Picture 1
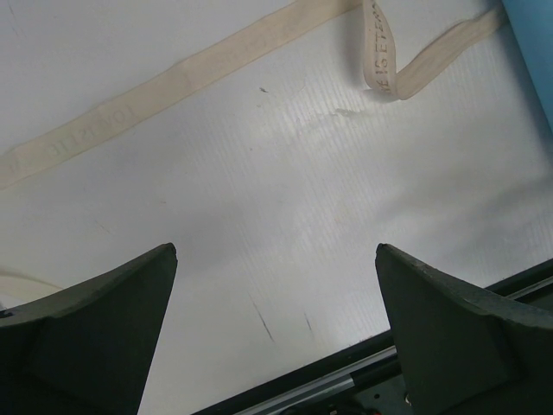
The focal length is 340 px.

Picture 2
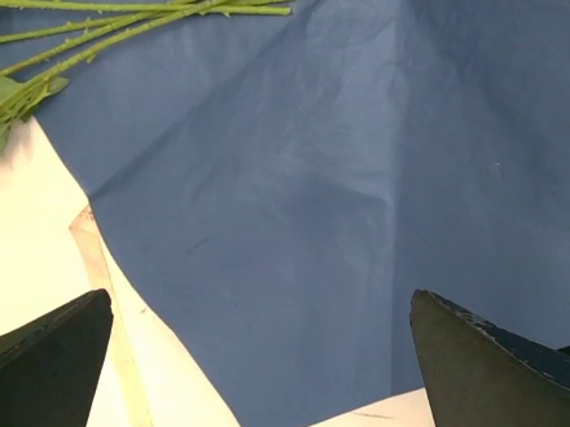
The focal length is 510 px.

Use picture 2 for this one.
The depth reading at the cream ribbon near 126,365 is 0.484 meters.
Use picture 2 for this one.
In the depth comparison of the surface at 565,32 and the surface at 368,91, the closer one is the surface at 565,32.
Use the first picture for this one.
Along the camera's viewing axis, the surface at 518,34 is 0.279 meters out.
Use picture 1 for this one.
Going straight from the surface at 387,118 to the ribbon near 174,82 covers 0.186 meters.
